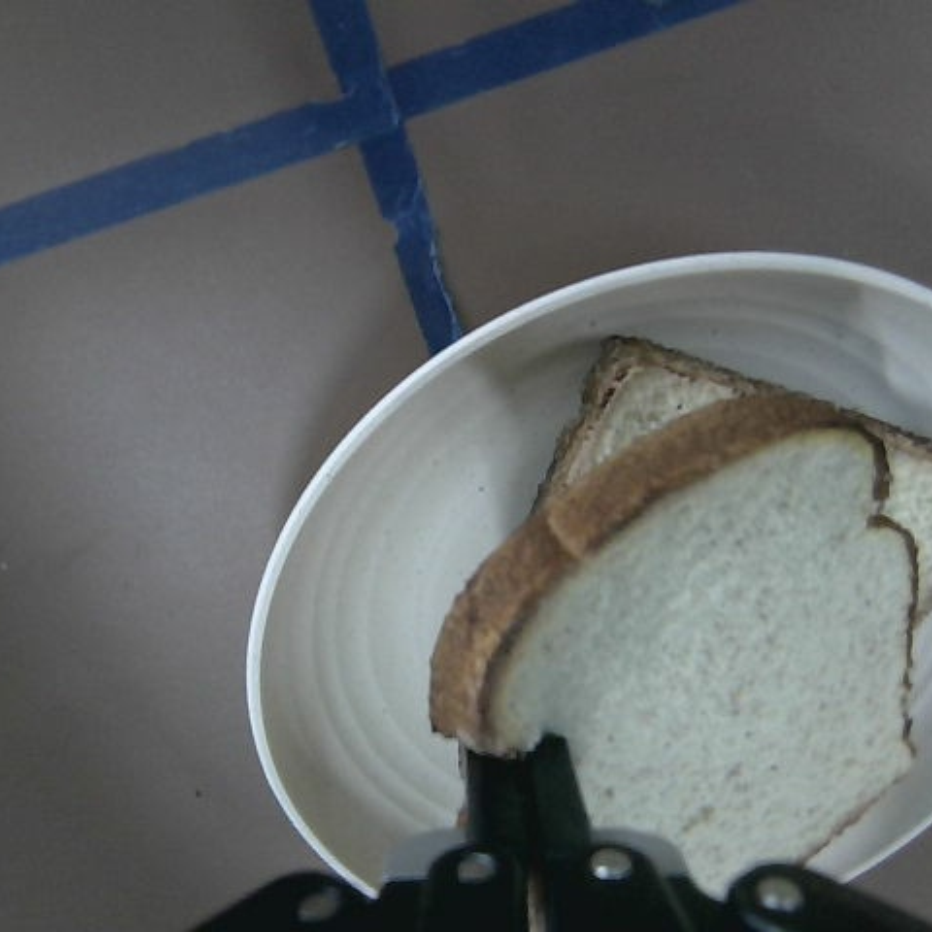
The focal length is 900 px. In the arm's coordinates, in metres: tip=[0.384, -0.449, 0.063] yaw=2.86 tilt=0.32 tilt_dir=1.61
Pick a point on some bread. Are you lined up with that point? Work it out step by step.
Bread: pixel (717, 622)
Going straight down, the gripper lands at: (466, 589)
Gap right in the picture ≈ 0.043 m
Gap up in the picture ≈ 0.019 m, after correcting for the viewing angle (in raw pixels, the point is below the landing spot)
Picture right, in the arm's axes = (cos(yaw), sin(yaw)) = (cos(2.86), sin(2.86)) = (-0.961, 0.278)
Picture up, in the arm's axes = (-sin(yaw), cos(yaw)) = (-0.278, -0.961)
Move = gap right · picture right + gap up · picture up = 0.043 · (-0.961, 0.278) + 0.019 · (-0.278, -0.961) = (-0.047, -0.006) m
New position = tip + move = (0.384, -0.449) + (-0.047, -0.006) = (0.337, -0.455) m
Length of the move = √((-0.047)² + (-0.006)²) = 0.047 m
Lined up (within 0.02 m)? 0.047 ≥ 0.02, so no
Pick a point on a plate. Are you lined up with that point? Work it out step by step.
Plate: pixel (331, 622)
Going straight down, the gripper lands at: (466, 589)
Gap right in the picture ≈ -0.033 m
Gap up in the picture ≈ -0.001 m
Picture right, in the arm's axes = (cos(yaw), sin(yaw)) = (cos(2.86), sin(2.86)) = (-0.961, 0.278)
Picture up, in the arm's axes = (-sin(yaw), cos(yaw)) = (-0.278, -0.961)
Move = gap right · picture right + gap up · picture up = -0.033 · (-0.961, 0.278) + (-0.001) · (-0.278, -0.961) = (0.032, -0.008) m
New position = tip + move = (0.384, -0.449) + (0.032, -0.008) = (0.416, -0.457) m
Length of the move = √(0.032² + (-0.008)²) = 0.033 m
Lined up (within 0.02 m)? 0.033 ≥ 0.02, so no
